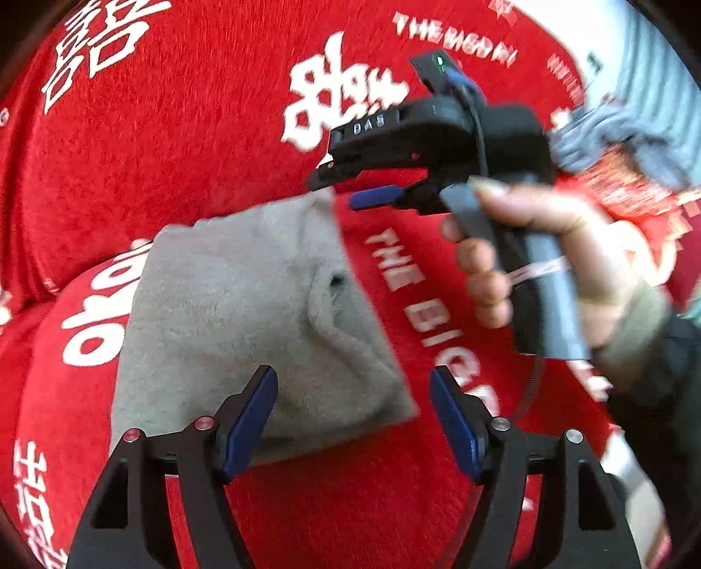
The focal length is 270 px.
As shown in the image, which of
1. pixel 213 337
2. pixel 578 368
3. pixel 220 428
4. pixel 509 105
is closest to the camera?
pixel 220 428

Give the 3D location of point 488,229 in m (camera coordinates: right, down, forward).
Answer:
(0.071, -0.037, 0.127)

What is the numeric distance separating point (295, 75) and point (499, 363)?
40.4cm

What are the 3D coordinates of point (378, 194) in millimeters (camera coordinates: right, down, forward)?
(23, -95, 232)

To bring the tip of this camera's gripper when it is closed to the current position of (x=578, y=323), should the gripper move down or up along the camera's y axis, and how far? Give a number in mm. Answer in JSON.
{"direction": "up", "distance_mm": 23}

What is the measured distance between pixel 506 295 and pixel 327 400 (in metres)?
0.116

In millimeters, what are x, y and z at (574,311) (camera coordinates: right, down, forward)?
(108, 6, 99)

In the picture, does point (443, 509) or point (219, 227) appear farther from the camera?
point (219, 227)

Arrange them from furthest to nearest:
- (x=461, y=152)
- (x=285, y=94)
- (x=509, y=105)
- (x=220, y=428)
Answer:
(x=285, y=94)
(x=461, y=152)
(x=509, y=105)
(x=220, y=428)

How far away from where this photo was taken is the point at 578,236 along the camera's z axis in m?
0.099

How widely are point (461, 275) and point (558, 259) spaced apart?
0.564ft

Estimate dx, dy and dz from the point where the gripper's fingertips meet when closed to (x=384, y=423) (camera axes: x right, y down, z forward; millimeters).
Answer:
(20, 43, 27)

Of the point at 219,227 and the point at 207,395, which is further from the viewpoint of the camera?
the point at 219,227

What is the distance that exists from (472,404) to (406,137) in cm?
13.1

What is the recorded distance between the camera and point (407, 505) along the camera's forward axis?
13.4cm

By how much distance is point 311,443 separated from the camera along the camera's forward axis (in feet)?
0.491

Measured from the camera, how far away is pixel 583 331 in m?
0.095

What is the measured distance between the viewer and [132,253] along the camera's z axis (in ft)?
1.024

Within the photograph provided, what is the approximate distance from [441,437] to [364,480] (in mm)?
61

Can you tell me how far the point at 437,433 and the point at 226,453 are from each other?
148 millimetres

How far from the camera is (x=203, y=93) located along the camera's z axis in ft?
0.736

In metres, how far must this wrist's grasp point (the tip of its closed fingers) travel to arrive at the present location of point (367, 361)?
0.035

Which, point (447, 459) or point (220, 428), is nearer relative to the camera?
point (220, 428)

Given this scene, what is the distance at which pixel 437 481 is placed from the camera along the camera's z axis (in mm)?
144

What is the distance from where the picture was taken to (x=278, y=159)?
1.046 ft

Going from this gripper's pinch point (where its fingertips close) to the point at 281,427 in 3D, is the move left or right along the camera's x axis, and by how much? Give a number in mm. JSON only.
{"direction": "left", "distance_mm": 42}

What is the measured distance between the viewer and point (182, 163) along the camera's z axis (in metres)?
0.263
